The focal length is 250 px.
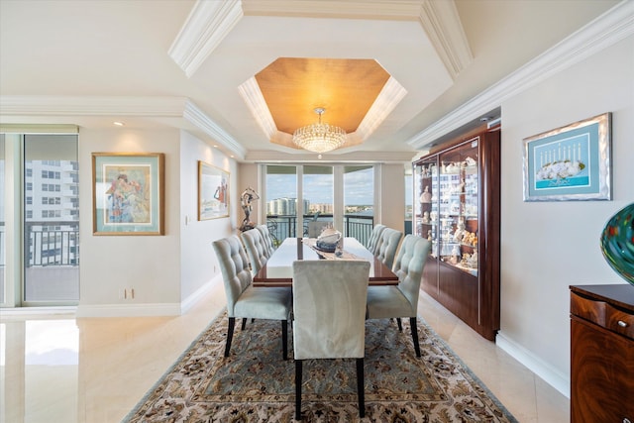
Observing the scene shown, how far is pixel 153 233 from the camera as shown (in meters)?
3.07

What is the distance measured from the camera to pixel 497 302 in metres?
2.42

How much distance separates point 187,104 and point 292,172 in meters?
3.16

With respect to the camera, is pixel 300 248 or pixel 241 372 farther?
pixel 300 248

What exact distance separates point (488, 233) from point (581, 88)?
1286 millimetres

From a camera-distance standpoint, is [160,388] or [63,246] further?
[63,246]

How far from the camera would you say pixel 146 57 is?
190 centimetres

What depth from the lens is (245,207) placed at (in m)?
4.91

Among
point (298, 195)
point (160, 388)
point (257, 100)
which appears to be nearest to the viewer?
point (160, 388)

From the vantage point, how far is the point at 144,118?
9.02 feet

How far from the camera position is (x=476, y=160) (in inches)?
103

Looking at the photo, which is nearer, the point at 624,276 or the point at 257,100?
the point at 624,276

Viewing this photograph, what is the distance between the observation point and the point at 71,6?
142cm

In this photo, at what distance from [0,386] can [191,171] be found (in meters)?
2.47

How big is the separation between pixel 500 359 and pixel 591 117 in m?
1.96

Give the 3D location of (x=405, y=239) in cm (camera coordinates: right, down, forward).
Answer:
(89, 28, 254)

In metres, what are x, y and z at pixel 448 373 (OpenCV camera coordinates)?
(1.01, 1.25, 1.95)

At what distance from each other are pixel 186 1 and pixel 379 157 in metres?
4.24

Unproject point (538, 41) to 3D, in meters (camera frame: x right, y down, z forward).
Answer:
(1.50, -1.16, 1.72)

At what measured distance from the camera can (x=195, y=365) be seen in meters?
2.07

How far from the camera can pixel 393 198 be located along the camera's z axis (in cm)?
553

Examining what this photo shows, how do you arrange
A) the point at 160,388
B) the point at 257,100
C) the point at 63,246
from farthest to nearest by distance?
the point at 63,246, the point at 257,100, the point at 160,388

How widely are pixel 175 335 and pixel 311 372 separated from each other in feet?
5.05
